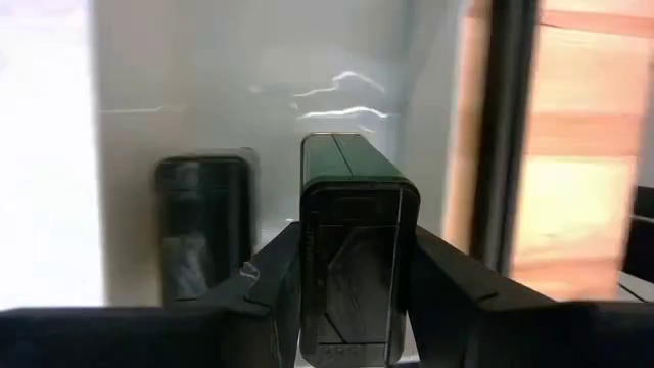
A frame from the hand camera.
Taking 17 inches as the threshold, is point <229, 17> beyond it from the camera?
no
Taking 4 inches as the threshold, is point <387, 135> beyond it from the camera?
yes
Taking 3.2 inches as the threshold, is point <278, 189> beyond it from the camera?
yes
Taking 10 inches as the threshold, is point <59, 245> beyond it from the camera?
no
Taking 1.6 inches as the threshold, is point <372, 236> beyond it from the camera?
yes
Taking 7 inches as the threshold, is point <375, 336> beyond it from the camera?
no
Can you tell how far point <300, 293> is from the camera? Give it in inches. Reply in plain English.
The estimated depth of point <300, 293> from the camera is 3.4 inches.
